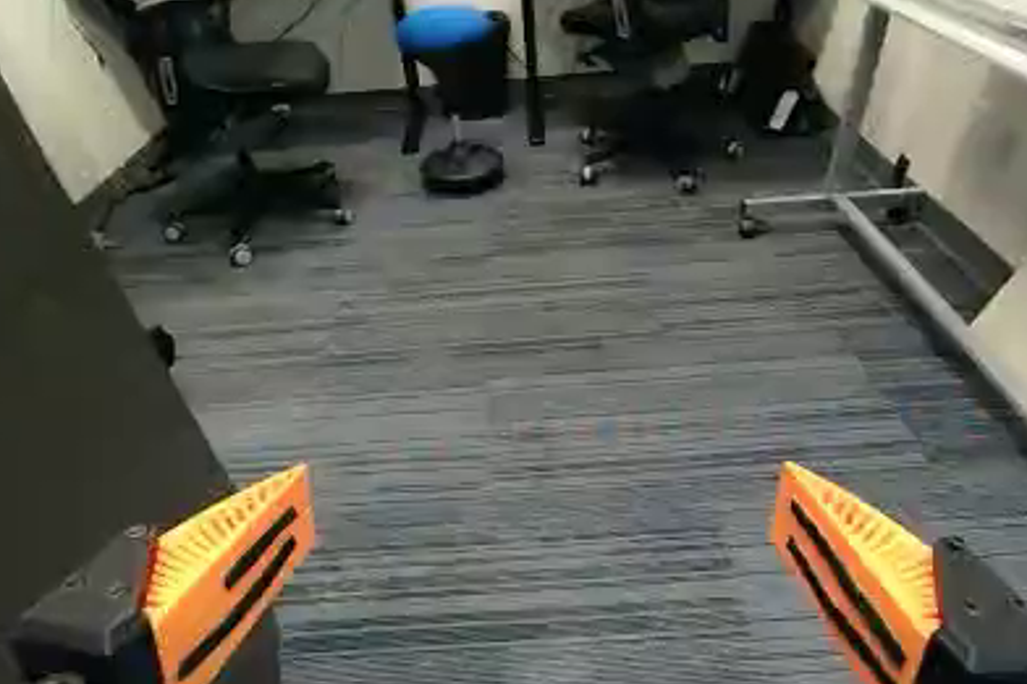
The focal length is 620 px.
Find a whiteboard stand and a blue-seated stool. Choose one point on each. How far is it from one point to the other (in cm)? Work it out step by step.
Whiteboard stand: pixel (837, 197), depth ≈ 184.3 cm
Blue-seated stool: pixel (459, 40), depth ≈ 195.4 cm
Offset across the image ≈ 124.7 cm
Depth offset = 195.4 - 184.3 = 11.1 cm
Total distance = √(offset across the image² + depth offset²) = √(124.7² + 11.1²) = 125.2 cm
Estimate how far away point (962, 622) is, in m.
0.117
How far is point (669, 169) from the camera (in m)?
2.344
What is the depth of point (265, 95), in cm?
180.8
